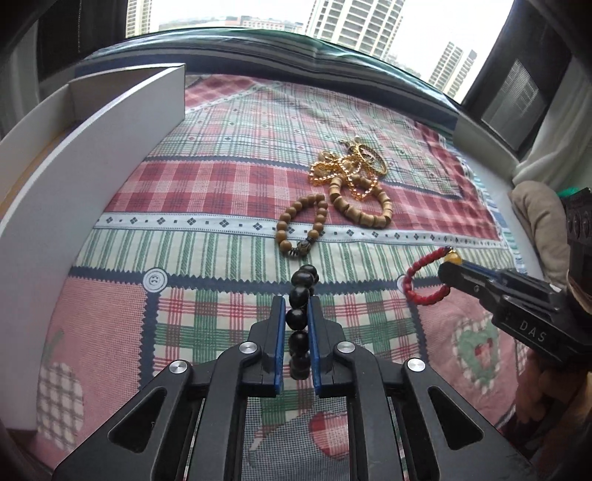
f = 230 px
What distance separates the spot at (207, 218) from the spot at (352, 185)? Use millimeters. approximately 174mm
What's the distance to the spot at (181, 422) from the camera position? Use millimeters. approximately 46mm
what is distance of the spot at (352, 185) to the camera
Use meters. approximately 0.268m
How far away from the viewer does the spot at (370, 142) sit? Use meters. approximately 0.364m
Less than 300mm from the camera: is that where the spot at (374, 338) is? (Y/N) Y
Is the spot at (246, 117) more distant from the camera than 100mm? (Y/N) Y
